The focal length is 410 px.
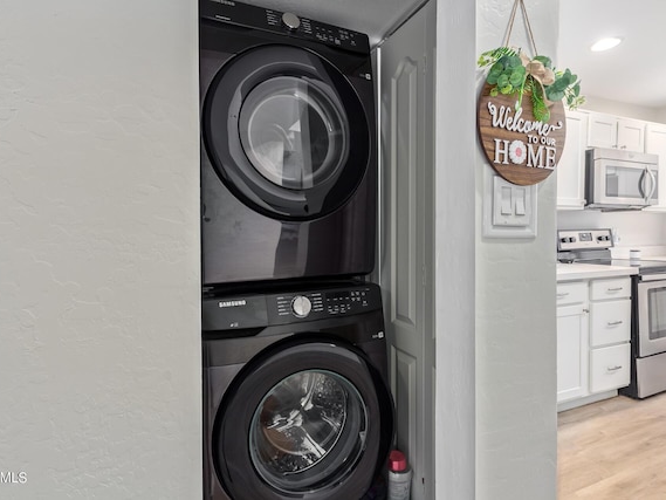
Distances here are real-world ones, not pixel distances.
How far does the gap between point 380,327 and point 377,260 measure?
0.29 m

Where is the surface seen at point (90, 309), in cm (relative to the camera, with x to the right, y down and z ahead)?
(-45, 11, 74)

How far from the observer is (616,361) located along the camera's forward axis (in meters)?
3.15

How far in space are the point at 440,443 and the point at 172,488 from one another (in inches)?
27.2

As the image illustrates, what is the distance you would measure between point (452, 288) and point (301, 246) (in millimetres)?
445

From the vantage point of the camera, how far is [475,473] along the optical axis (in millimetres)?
1091

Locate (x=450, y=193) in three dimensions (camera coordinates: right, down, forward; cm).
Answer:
(31, -15, 110)

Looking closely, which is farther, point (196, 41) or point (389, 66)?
point (389, 66)

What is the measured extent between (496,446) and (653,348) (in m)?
2.97

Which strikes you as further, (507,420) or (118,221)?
(507,420)

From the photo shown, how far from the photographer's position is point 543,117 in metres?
1.13

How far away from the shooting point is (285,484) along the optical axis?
1166 mm

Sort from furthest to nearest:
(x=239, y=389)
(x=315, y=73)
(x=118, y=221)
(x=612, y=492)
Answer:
(x=612, y=492) → (x=315, y=73) → (x=239, y=389) → (x=118, y=221)

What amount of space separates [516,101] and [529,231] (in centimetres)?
35

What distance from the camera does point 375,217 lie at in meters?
1.37

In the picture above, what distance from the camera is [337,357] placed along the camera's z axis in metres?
1.16

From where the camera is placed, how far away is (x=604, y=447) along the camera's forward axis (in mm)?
2485

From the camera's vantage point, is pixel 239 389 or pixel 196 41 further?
pixel 239 389

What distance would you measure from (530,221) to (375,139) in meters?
0.54

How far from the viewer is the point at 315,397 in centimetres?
127

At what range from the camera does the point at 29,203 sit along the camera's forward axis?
0.70m

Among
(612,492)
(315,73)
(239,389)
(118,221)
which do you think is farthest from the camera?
(612,492)

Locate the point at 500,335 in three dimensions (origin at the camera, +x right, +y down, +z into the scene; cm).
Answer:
(45, 23, 112)
